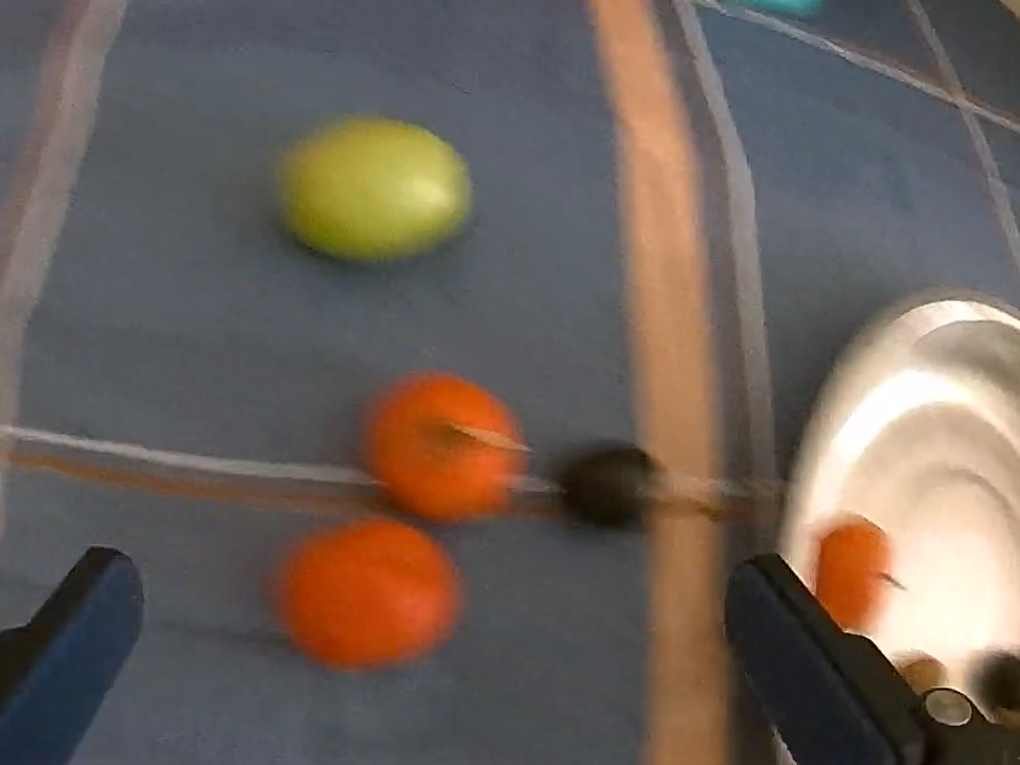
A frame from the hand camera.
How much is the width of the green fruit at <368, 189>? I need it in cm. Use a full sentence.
The green fruit at <368, 189> is roughly 5.4 centimetres across.
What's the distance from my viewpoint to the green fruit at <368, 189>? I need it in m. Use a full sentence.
Along the camera's viewing axis, the green fruit at <368, 189> is 0.184 metres out.
